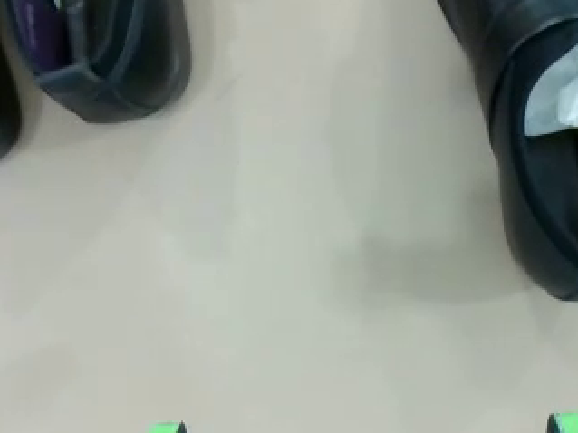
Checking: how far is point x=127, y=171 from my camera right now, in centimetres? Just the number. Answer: 37.1
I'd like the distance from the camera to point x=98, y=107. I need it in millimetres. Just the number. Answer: 306
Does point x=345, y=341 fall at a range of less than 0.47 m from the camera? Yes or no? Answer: Yes.
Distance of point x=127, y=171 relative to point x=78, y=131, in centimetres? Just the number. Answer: 3.9
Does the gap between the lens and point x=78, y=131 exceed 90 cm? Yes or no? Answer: No.
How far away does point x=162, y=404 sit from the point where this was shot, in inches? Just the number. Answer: 15.0
